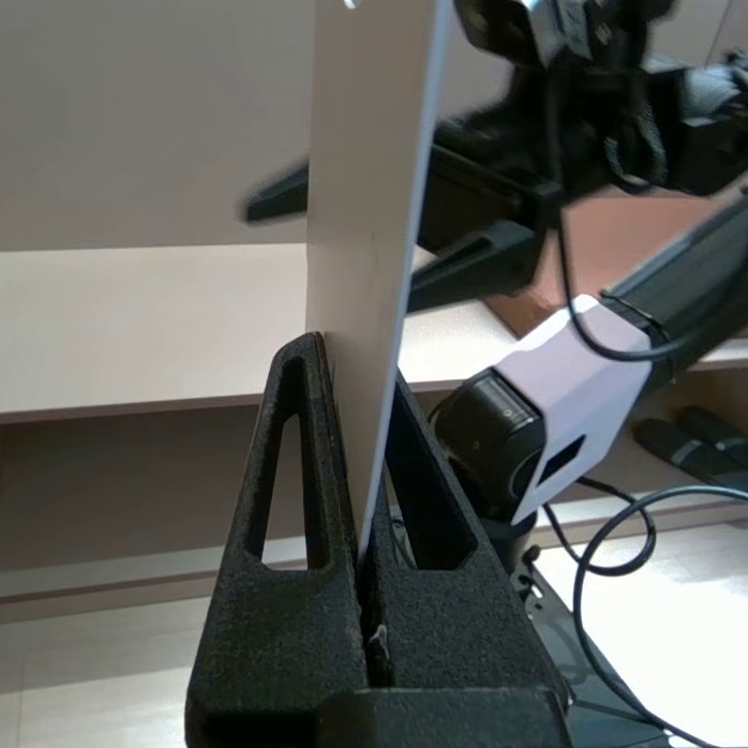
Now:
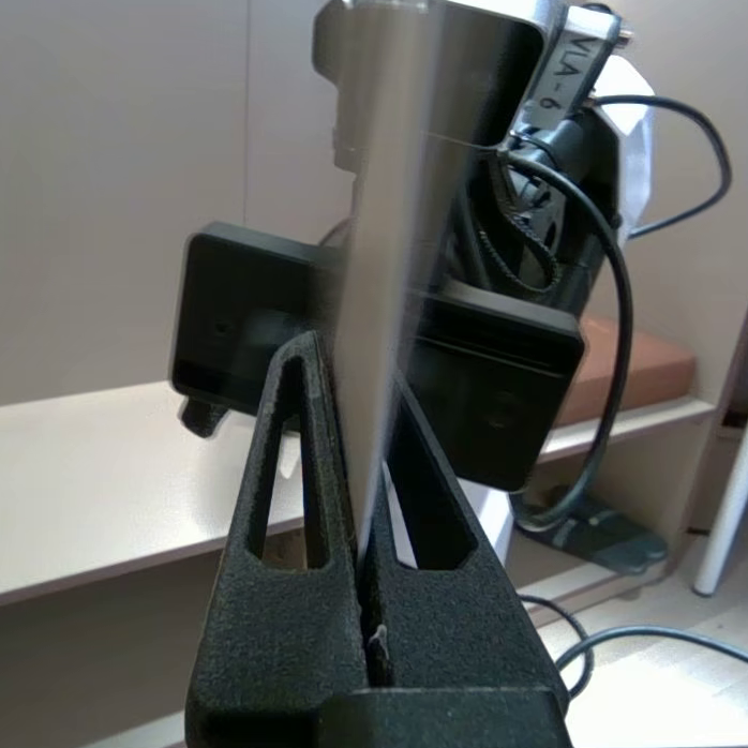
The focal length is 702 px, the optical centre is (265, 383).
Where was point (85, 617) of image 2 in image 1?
[211, 447]
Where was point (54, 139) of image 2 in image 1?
out of view
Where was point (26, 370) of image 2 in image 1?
[185, 215]
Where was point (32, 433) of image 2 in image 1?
[186, 274]
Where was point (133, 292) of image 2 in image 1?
[292, 151]
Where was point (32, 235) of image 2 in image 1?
[206, 84]
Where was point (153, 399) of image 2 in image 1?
[298, 258]
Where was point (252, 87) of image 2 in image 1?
out of view
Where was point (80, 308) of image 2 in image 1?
[242, 161]
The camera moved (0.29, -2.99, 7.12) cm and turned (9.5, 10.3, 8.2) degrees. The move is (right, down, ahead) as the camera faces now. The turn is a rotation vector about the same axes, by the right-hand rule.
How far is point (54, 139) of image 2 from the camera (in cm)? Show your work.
Same point in image 1: out of view, so can't triangulate
Depth ≈ 100.1 cm
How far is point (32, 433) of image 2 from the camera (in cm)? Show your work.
Same point in image 1: (186, 274)
Lens distortion: small
Without the rotation = (186, 274) rotated by (-9.5, -10.3, -8.2) degrees = (49, 411)
Disparity in y = 411 - 433 = -22 px
Pixels from centre = 411 - 383 = 28 px
Depth = (focal length * move down - pixels from centre * move ahead) / disparity = (702 * (-2.99) - 28 * 7.12) / (-22) = (-2098.98 - 199.36) / (-22) = -2298.34 / (-22) = 104.5 cm
